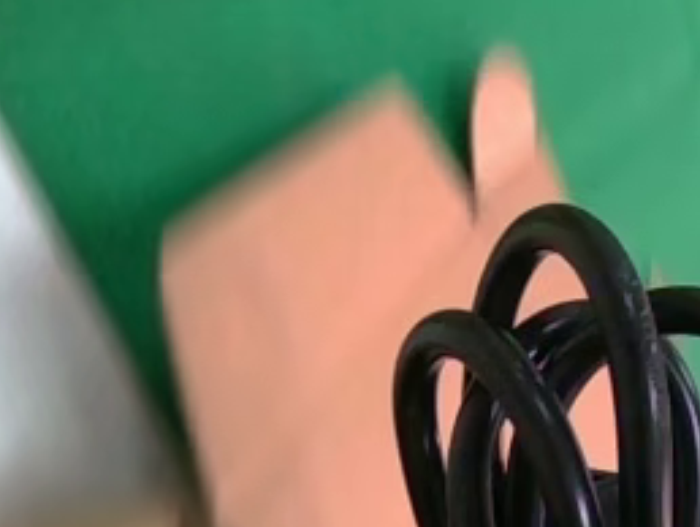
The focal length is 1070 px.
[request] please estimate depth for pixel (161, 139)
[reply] 27.4 centimetres
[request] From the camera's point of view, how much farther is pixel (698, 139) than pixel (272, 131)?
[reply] 15.9 centimetres
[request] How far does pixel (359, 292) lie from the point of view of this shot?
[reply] 29.4 centimetres
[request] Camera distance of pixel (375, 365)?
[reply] 28.8 centimetres
